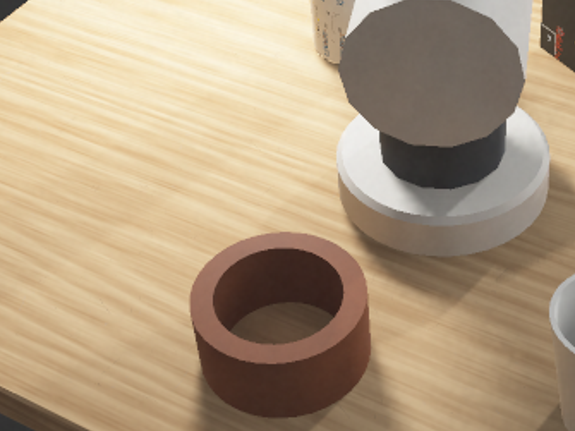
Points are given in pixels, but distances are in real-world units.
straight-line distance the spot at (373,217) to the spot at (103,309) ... 18.0 cm.
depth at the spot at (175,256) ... 83.0 cm.
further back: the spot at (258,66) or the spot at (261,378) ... The spot at (258,66).
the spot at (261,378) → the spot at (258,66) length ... 34.0 cm.
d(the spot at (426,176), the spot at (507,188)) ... 5.2 cm.
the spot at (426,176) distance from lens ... 79.8 cm.
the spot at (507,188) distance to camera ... 79.9 cm.
